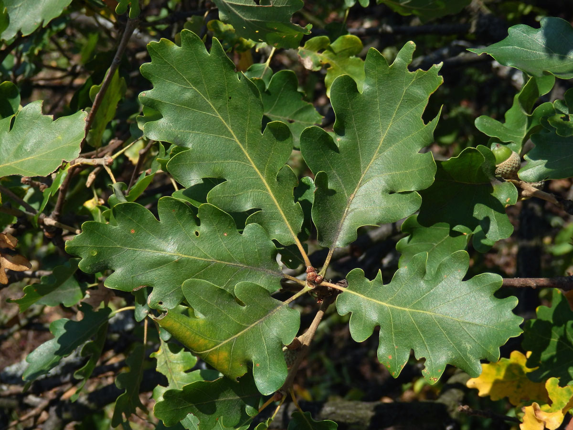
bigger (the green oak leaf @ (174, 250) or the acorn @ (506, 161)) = the green oak leaf
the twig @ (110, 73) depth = 371 mm
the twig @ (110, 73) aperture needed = 3 mm
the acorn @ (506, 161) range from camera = 353 mm
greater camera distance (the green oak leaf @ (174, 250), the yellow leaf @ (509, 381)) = the yellow leaf
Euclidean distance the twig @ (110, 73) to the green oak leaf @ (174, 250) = 107 mm
